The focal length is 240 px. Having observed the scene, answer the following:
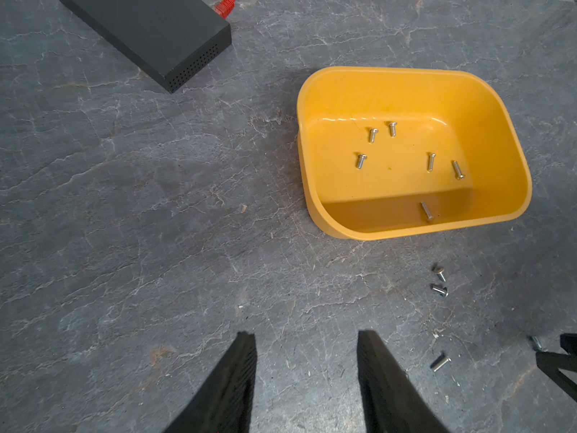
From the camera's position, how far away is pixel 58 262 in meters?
0.223

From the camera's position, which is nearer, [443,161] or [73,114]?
[73,114]

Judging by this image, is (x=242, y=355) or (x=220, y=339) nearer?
(x=242, y=355)

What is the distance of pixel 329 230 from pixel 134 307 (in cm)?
18.4

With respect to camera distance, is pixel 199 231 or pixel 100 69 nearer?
pixel 199 231

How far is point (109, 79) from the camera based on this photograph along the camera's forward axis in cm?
26.7

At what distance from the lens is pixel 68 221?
0.231m

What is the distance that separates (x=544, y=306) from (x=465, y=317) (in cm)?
11.7

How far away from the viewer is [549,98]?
0.372m

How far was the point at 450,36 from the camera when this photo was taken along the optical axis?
0.368 m

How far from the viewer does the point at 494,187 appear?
270 millimetres

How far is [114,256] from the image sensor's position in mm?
230

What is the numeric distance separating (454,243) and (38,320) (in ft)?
1.358

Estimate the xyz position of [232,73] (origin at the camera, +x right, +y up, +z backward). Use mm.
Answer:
(-66, 161, -291)

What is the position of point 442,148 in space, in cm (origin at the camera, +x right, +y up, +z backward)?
(20.5, 8.4, -30.9)

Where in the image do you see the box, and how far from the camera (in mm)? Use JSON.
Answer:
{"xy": [395, 74], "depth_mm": 247}

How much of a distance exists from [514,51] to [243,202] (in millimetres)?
518

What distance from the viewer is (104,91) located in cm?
26.3
